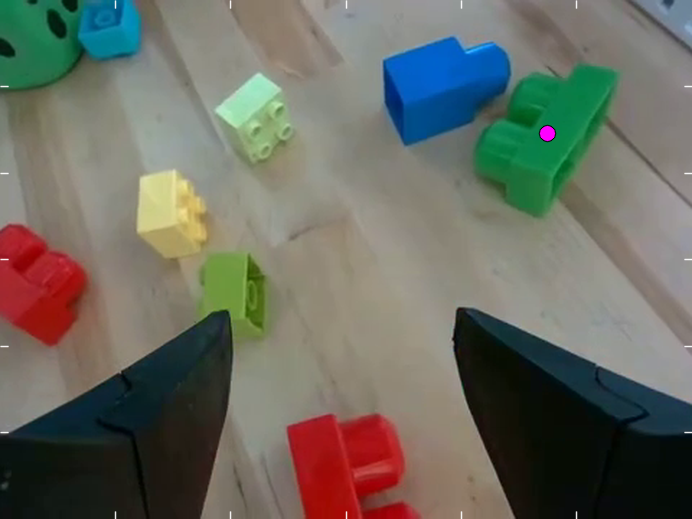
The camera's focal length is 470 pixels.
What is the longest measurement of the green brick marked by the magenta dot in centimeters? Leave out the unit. 6.6
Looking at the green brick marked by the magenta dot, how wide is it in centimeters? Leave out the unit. 4.2
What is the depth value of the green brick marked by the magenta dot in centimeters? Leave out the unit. 19.8
